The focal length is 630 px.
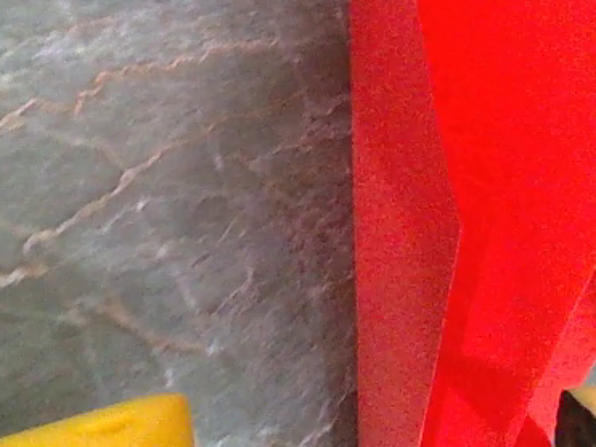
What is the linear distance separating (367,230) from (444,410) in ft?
0.129

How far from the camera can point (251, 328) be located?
0.125 metres

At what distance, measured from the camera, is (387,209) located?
123 mm

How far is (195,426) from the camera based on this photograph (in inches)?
4.71

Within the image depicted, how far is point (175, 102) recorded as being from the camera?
11.2 centimetres

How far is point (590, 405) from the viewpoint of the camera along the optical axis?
80mm

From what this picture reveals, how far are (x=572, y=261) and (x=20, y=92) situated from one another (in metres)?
0.095

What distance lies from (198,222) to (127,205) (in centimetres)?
1.4

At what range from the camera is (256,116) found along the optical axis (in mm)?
122

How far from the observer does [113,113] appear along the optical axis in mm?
105

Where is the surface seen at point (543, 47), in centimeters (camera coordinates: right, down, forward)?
(4.3, -3.1, 10.5)

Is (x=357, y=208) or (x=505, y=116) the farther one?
(x=357, y=208)

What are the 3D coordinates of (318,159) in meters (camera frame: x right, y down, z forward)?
(0.005, -0.013, 0.132)

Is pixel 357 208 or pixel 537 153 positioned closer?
pixel 537 153

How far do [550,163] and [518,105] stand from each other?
0.012 metres

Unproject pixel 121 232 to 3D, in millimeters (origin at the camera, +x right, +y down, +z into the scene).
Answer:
(-29, 1, 108)

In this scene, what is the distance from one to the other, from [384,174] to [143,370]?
0.185 ft

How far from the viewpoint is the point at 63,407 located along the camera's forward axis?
0.105 meters

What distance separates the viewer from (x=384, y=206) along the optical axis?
0.124 meters

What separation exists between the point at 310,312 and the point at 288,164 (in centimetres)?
3.1
